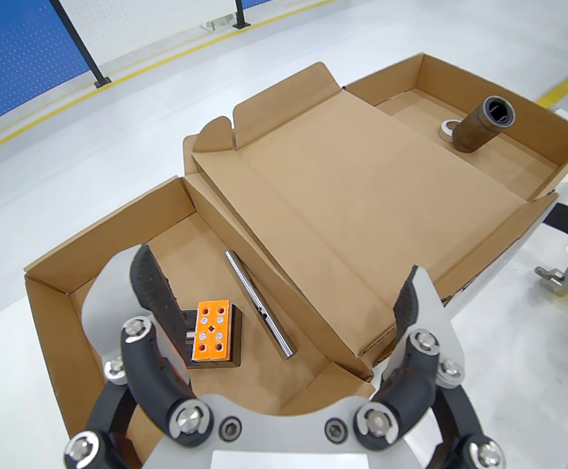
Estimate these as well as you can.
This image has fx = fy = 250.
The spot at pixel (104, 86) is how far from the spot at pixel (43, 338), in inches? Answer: They're about 109.5 inches apart.
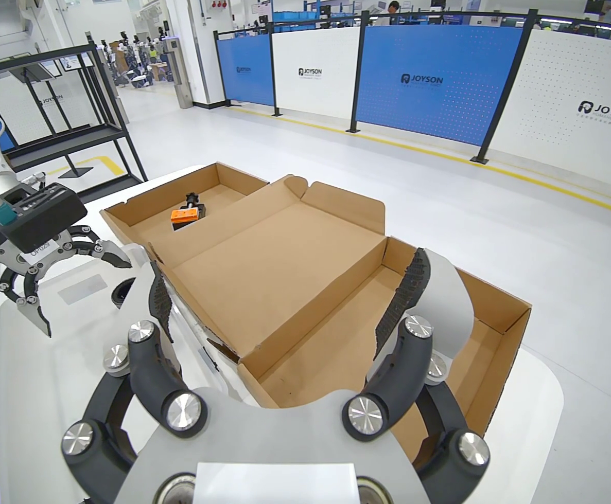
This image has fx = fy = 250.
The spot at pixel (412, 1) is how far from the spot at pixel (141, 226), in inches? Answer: They're about 188.4 inches apart.
